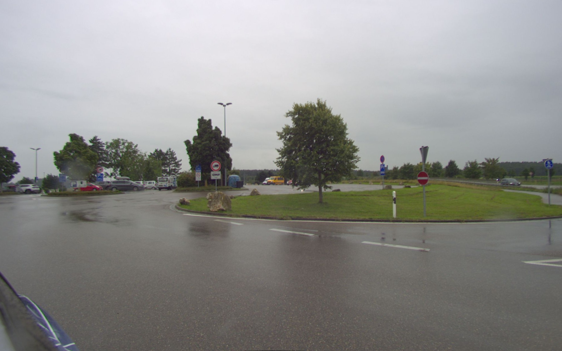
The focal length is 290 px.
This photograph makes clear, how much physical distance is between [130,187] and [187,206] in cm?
3310

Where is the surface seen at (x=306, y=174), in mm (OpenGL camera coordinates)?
(1765, -20, -17023)

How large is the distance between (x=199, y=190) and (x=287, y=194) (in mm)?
13939

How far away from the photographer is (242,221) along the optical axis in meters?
10.9

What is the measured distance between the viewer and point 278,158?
15606 millimetres

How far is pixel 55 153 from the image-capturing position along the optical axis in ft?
102

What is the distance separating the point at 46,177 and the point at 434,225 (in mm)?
91918

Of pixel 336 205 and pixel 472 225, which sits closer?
pixel 472 225

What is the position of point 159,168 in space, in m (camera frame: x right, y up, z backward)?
(-31.28, 1.47, -78.02)

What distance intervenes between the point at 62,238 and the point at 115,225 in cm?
209

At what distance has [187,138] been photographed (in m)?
31.0

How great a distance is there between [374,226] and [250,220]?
14.9 feet

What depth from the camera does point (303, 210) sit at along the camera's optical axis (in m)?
14.4

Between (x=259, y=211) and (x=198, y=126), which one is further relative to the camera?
(x=198, y=126)

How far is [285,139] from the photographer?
620 inches

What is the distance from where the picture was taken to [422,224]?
10425 mm

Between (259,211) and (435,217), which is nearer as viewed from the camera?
(435,217)

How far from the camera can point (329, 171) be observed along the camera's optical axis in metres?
14.8

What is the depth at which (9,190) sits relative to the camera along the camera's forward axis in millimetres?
44430

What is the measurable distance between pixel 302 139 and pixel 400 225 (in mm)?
6966

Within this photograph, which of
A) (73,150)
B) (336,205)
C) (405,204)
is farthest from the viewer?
(73,150)

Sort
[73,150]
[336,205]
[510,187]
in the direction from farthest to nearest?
1. [510,187]
2. [73,150]
3. [336,205]

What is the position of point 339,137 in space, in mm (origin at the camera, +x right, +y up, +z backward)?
(3328, 1938, -15549)
